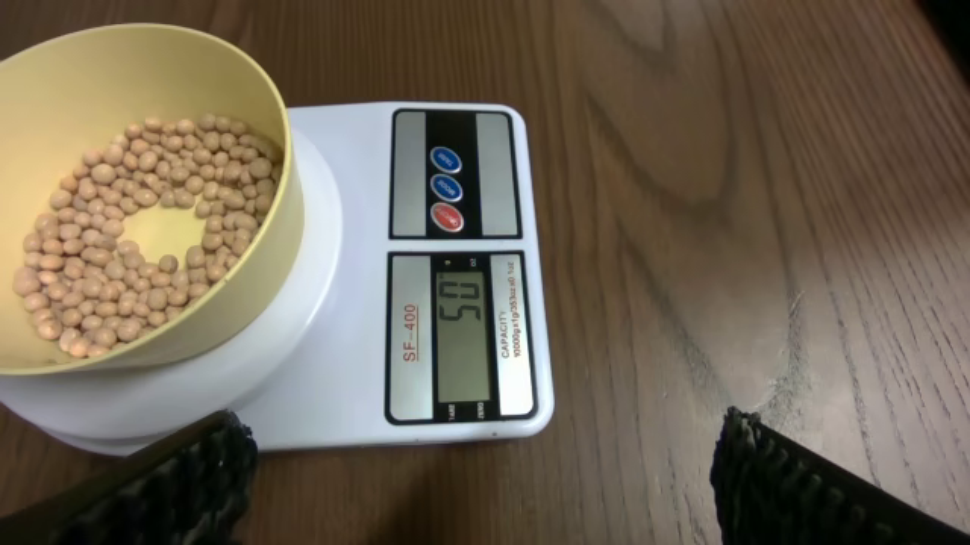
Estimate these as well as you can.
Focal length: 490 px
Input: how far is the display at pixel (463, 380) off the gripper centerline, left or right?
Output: left 0.9 centimeters
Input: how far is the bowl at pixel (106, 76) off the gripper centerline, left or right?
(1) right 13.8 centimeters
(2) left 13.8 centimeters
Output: (2)
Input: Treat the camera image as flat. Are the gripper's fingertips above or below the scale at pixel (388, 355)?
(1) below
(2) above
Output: (1)
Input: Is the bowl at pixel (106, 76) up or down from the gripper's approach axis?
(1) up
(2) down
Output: (1)
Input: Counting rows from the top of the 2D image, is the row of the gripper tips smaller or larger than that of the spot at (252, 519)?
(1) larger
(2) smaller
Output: (2)
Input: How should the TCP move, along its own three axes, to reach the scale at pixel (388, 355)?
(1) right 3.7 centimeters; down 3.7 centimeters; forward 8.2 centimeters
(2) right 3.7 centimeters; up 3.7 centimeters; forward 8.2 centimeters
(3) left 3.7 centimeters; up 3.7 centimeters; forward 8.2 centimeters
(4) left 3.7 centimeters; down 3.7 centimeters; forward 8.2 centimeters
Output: (4)
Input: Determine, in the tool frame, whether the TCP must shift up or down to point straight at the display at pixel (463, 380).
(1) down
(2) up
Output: (1)
